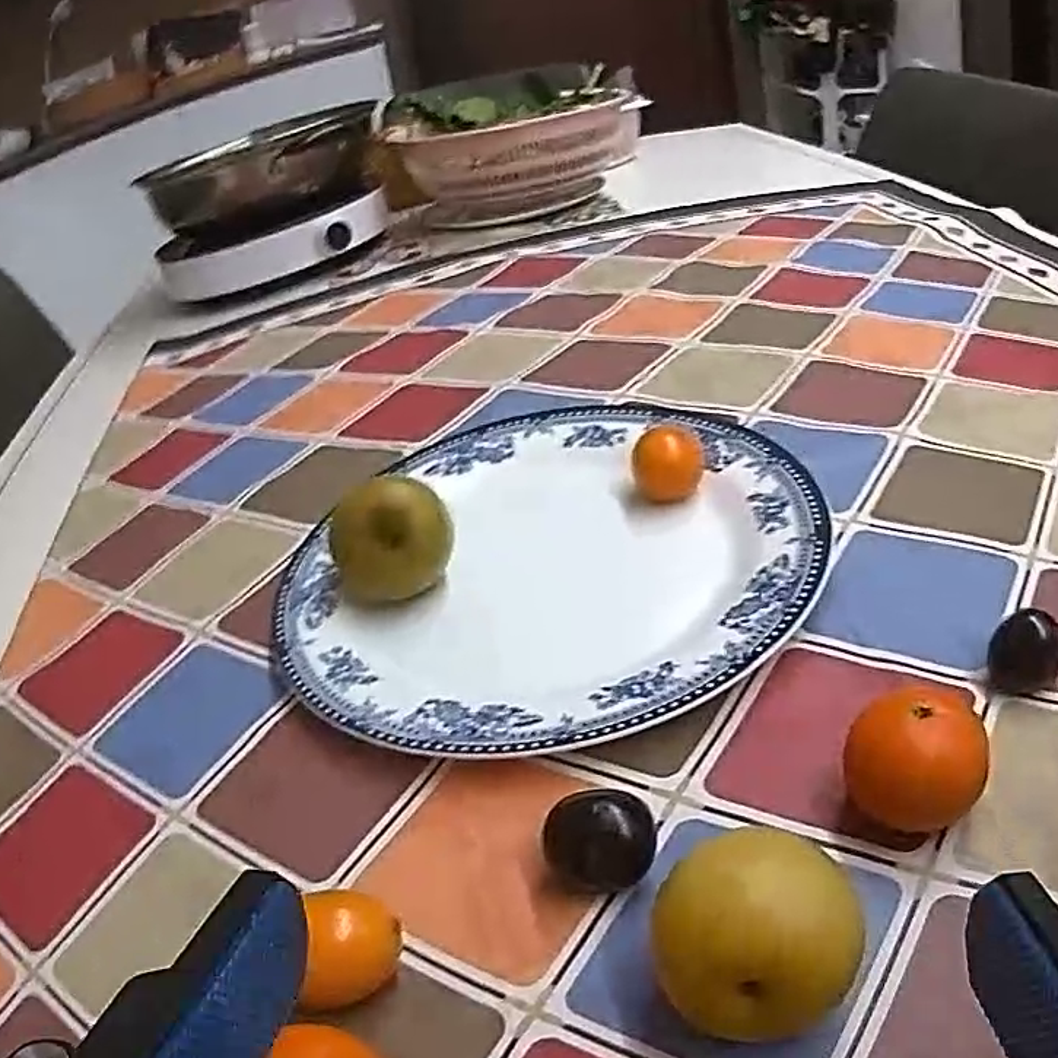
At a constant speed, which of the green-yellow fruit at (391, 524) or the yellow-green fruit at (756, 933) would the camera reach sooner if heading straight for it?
the yellow-green fruit

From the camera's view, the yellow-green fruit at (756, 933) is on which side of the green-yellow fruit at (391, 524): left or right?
right

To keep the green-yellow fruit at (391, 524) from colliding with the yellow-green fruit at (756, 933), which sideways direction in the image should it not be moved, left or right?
right

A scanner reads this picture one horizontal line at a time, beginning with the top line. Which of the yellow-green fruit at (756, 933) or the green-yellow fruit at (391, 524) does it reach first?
the green-yellow fruit

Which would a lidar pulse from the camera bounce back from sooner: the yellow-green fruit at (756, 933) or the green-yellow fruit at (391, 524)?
the yellow-green fruit

